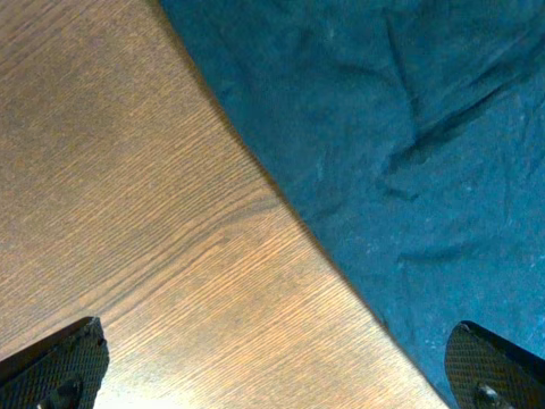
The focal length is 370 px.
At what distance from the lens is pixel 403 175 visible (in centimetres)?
24.6

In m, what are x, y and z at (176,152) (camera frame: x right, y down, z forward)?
(-0.065, -0.035, 0.251)

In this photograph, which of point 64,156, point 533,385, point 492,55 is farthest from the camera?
point 64,156

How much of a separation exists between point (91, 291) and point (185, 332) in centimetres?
7.5

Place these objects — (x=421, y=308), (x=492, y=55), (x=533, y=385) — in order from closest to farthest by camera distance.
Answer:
(x=533, y=385), (x=492, y=55), (x=421, y=308)

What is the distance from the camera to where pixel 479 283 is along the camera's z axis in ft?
0.874

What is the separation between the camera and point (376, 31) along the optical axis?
0.228m

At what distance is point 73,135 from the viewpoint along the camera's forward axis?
0.247 metres

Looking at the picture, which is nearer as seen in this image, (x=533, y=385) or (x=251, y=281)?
(x=533, y=385)

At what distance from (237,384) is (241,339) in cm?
3.9

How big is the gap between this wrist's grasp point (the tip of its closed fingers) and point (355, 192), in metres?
0.169

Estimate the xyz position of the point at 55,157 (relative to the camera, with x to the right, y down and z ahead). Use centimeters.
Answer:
(-14.7, -3.2, 24.9)

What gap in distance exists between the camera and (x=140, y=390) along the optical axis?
28.5 cm

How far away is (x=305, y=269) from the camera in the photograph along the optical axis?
0.272 meters

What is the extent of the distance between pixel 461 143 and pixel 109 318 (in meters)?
0.277

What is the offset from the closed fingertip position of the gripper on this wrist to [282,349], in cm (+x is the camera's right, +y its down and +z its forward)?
(0.7, 7.7, 18.9)

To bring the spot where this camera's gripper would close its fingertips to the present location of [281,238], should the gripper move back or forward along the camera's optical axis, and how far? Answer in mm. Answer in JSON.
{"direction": "forward", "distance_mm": 171}

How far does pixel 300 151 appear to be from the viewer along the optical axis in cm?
24.2

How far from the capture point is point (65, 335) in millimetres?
79

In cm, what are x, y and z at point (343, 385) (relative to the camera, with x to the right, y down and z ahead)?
(5.7, 14.5, 29.3)

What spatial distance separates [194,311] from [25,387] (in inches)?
8.44

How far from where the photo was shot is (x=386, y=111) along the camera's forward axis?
0.777 ft

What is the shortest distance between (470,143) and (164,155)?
0.673 feet

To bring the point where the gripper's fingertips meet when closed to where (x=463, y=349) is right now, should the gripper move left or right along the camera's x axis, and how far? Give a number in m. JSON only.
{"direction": "right", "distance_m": 0.045}

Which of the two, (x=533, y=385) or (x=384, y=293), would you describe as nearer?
(x=533, y=385)

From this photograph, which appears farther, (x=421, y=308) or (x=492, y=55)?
(x=421, y=308)

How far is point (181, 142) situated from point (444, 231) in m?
0.193
